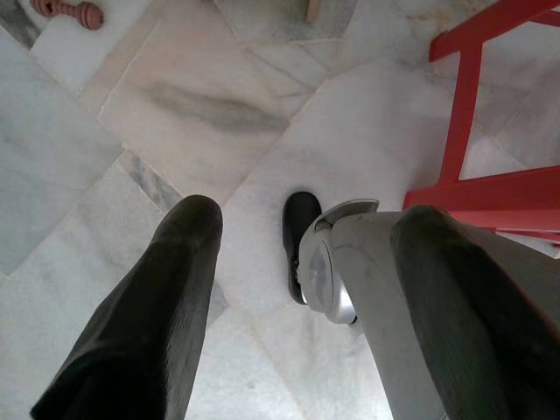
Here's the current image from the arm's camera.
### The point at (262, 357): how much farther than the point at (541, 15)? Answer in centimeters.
Relative to the point at (541, 15), the point at (262, 357) is further back by 24.4 centimetres.

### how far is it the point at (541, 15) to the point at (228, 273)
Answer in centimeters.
A straight line from the point at (541, 15) to the point at (228, 273) would be 56.8 centimetres long.

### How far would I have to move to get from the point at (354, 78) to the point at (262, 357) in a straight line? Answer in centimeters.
The straight-line distance between the point at (354, 78) and the point at (262, 357) is 52.9 centimetres.

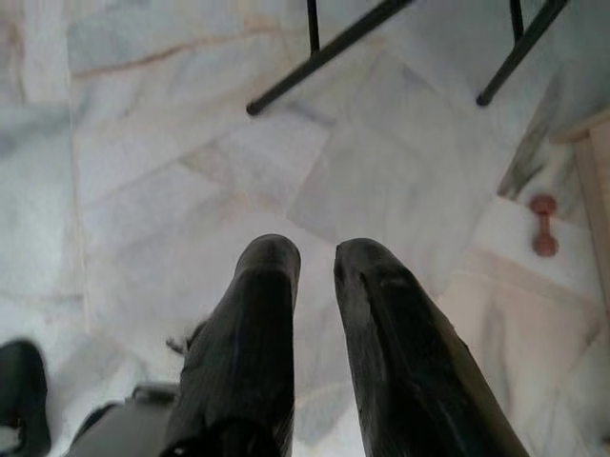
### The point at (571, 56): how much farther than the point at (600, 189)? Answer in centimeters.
Relative to the point at (600, 189), the point at (571, 56) is further back by 15.4 centimetres.

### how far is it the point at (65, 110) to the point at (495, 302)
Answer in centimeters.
A straight line from the point at (65, 110) to the point at (495, 302) would be 84.9 centimetres long.

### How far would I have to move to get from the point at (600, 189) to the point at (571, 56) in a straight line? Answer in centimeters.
The straight-line distance between the point at (600, 189) and the point at (571, 56) is 33.8 centimetres.

